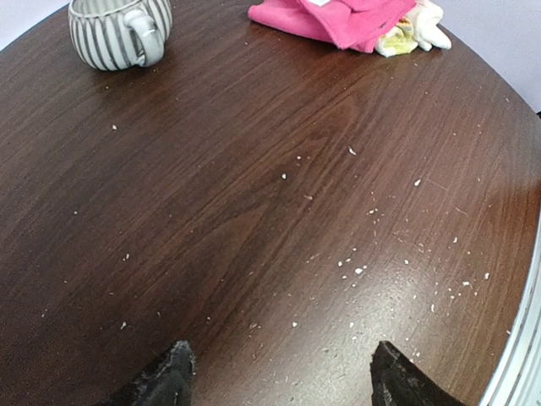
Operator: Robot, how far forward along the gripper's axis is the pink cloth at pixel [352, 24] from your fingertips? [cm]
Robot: 23.2
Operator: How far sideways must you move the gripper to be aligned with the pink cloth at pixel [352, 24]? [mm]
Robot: right by 72
